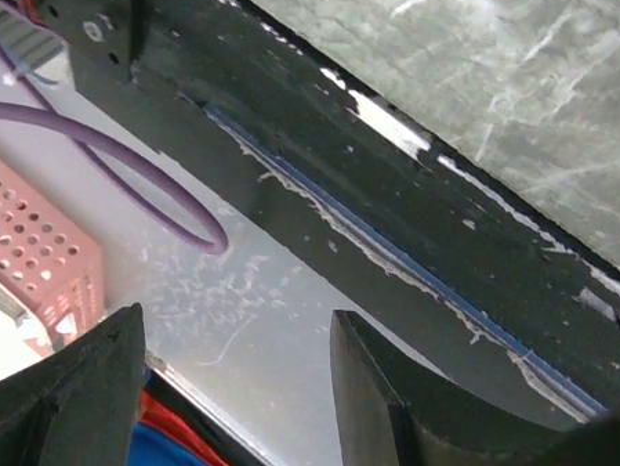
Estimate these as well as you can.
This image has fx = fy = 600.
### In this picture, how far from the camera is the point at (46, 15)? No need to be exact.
Approx. 29 cm.

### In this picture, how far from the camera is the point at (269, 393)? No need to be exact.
Approx. 51 cm.

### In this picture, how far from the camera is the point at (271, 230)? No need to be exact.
Approx. 31 cm.

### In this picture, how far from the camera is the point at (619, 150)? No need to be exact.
Approx. 18 cm.

